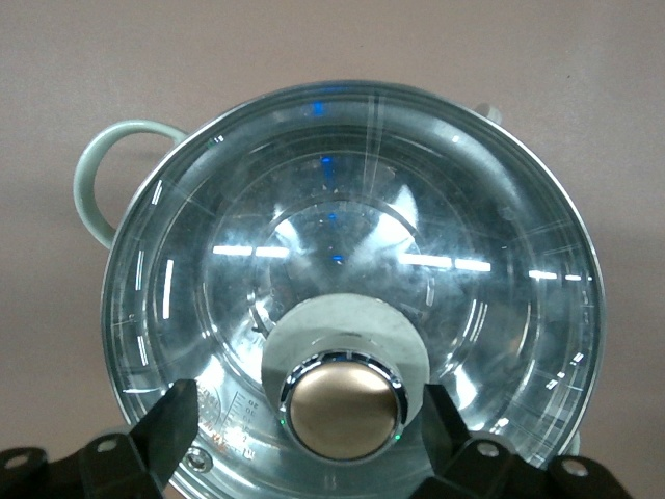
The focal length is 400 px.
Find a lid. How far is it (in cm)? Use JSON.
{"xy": [379, 191], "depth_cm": 20.7}
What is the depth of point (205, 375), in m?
0.225
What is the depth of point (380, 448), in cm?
15.0
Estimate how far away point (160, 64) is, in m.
0.300
